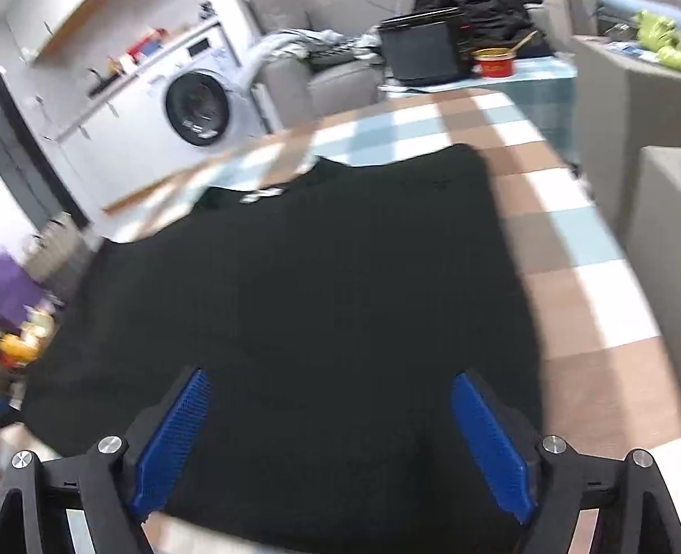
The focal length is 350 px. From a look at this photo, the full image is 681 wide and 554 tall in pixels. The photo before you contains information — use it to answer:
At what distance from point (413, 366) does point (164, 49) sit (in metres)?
2.467

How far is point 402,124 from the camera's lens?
1.609 feet

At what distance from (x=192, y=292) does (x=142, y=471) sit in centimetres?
28.5

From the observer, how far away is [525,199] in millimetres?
286

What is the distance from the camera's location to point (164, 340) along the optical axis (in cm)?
28.6

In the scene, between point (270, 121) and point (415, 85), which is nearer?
point (415, 85)

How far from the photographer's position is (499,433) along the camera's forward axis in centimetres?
7.7

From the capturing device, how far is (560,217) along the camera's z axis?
0.837 ft

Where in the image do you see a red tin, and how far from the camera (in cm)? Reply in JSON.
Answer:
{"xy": [493, 61], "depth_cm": 80.6}

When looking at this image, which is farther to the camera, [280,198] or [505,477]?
[280,198]

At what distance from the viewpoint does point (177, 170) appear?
2.420m

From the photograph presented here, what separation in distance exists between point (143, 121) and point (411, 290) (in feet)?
9.022

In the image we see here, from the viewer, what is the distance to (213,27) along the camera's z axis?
5.179ft

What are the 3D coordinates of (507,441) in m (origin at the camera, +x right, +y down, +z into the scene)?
(0.042, 0.041, 0.072)

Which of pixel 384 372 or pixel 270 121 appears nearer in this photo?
pixel 384 372

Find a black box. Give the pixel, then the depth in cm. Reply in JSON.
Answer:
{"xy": [419, 47], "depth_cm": 86.7}

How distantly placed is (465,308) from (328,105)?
1701 millimetres

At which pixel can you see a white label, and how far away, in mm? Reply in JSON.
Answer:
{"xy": [261, 194], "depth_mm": 453}

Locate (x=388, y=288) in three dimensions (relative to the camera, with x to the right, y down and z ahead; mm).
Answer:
(34, 8, 240)

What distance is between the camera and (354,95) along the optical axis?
5.180 feet
